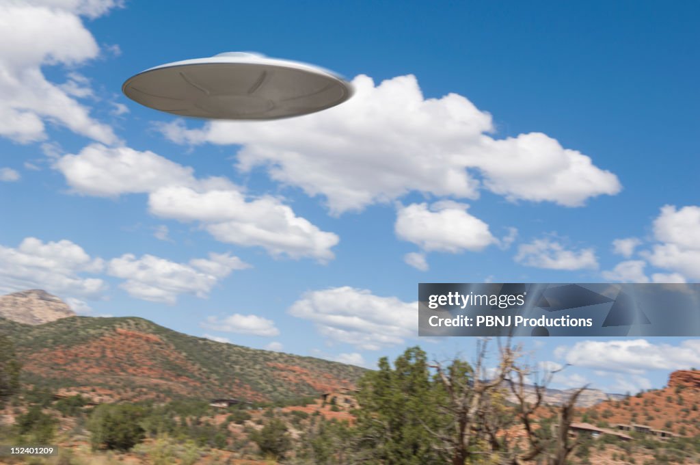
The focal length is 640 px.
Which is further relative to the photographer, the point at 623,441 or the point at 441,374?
the point at 623,441

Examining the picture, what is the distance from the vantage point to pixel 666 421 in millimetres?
58781

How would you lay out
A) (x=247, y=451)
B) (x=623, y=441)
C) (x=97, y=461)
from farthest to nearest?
(x=623, y=441)
(x=247, y=451)
(x=97, y=461)

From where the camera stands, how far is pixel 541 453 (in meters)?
12.5

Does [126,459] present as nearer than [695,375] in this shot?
Yes

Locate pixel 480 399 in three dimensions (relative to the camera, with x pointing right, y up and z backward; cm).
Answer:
(323, -415, -1588)

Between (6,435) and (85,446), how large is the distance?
13.8ft

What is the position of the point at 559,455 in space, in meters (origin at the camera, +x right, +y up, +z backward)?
(3.68, -3.92, -11.23)

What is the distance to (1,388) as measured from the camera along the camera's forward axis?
35969 millimetres

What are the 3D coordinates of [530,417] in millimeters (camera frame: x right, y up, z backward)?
(13511, -13818, -47812)

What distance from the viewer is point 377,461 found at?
22.9 meters

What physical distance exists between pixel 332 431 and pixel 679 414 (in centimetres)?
4821

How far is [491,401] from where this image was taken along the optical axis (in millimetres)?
15969

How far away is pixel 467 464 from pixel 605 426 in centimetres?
3813

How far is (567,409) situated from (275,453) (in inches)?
1086

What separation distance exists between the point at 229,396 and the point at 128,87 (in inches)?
2864

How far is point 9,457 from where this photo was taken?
21.9 metres

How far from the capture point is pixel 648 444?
42.2 m

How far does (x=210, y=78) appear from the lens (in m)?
10.9

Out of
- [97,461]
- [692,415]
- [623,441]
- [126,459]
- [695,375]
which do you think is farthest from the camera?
[695,375]

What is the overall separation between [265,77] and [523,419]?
7.98 meters

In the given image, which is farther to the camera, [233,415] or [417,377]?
[233,415]

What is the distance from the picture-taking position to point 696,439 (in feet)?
151
